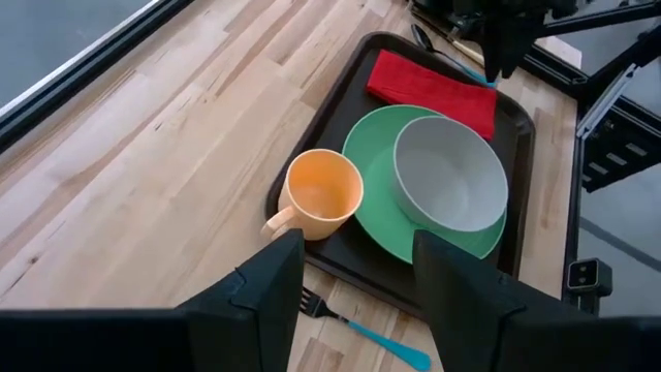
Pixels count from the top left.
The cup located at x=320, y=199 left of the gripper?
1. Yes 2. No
1
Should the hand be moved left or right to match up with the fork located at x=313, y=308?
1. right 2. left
2
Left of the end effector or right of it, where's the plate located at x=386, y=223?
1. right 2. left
1
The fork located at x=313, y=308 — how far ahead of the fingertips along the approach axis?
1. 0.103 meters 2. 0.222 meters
2
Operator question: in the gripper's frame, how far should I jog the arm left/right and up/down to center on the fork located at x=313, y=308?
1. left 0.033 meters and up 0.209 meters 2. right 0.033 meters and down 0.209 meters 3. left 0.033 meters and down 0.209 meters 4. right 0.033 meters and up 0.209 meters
3
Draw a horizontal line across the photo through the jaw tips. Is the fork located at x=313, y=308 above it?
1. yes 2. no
2
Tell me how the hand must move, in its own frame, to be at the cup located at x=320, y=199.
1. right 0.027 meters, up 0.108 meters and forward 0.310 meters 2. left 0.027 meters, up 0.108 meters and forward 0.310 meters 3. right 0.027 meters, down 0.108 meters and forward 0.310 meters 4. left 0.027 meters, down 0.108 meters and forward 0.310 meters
4
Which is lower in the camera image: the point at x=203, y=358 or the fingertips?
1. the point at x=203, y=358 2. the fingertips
1
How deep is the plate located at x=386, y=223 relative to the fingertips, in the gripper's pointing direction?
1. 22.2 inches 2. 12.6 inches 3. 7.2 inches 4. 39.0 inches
2
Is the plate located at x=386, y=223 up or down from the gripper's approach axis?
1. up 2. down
2
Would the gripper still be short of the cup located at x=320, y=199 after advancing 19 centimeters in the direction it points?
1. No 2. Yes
2
